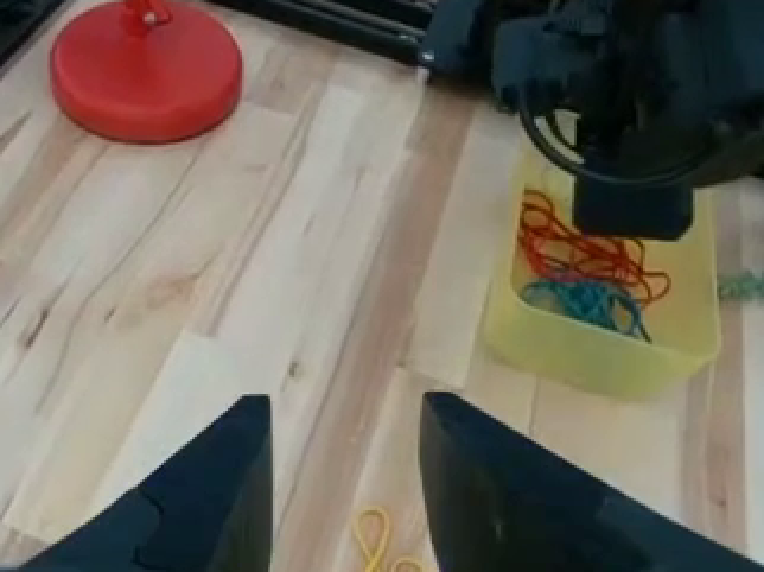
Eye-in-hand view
Test item: indicate whether the yellow translucent bin seen at column 603, row 361 is located left or right of the gripper. Answer in a sentence. To bring the tool in line with the yellow translucent bin seen at column 603, row 361, nudge it right.
